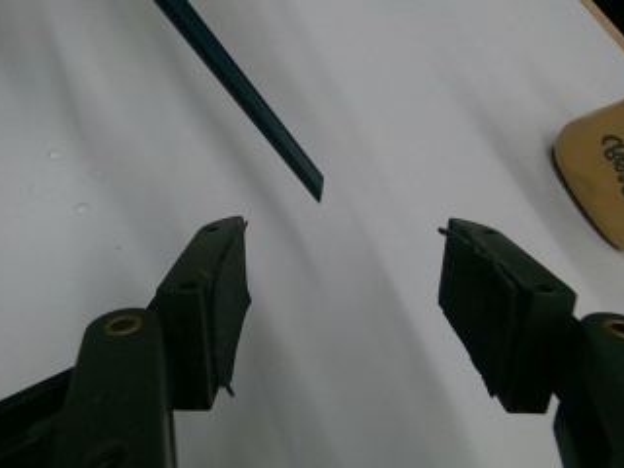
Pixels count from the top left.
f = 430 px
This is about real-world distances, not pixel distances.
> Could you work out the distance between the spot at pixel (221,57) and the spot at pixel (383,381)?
About 11.4 cm apart.
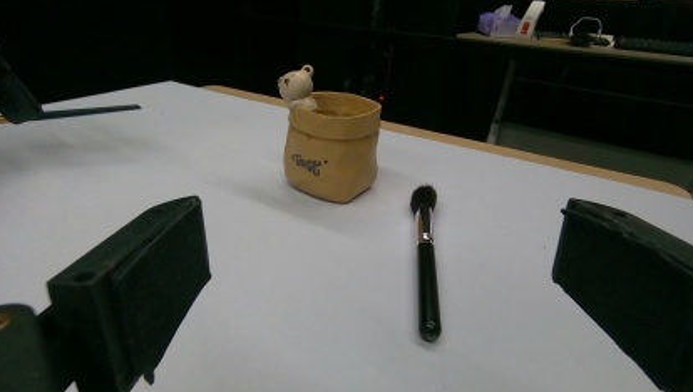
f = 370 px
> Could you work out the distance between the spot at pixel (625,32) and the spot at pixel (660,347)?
About 174.9 cm apart.
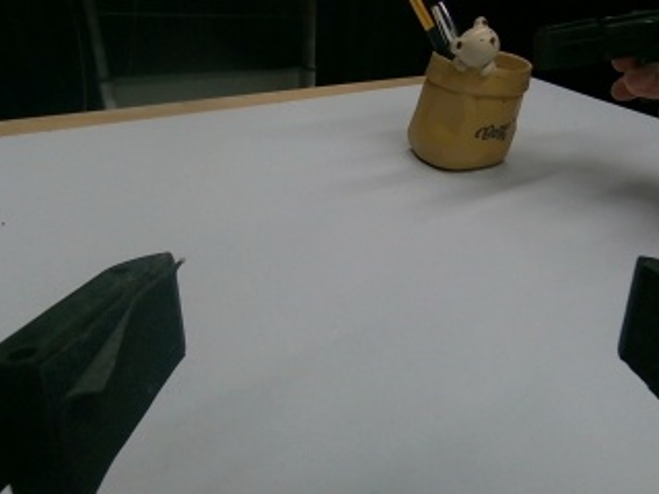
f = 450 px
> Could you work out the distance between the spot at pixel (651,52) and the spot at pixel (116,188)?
About 33.8 cm apart.
